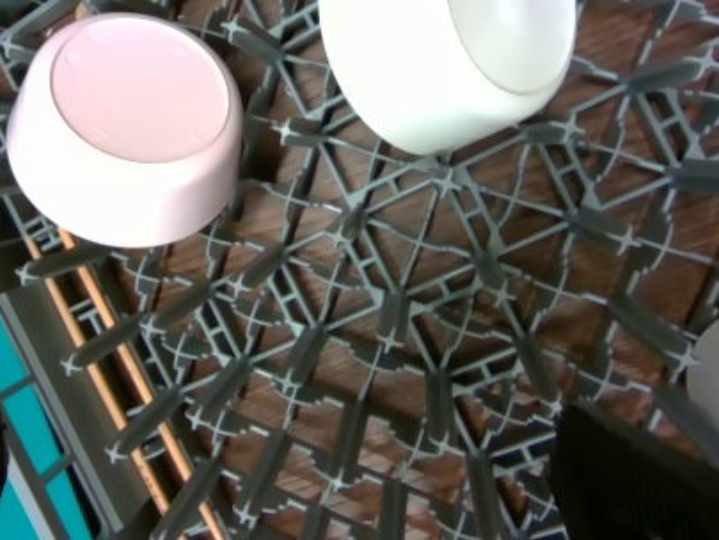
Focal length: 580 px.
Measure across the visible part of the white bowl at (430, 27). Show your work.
True size: about 10.8 cm
Edge pixels: (322, 27), (574, 27)
Size in pixels = 574 - 322 = 252 px
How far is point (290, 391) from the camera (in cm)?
35.2
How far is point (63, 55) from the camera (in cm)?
25.6
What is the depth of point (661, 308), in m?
0.314
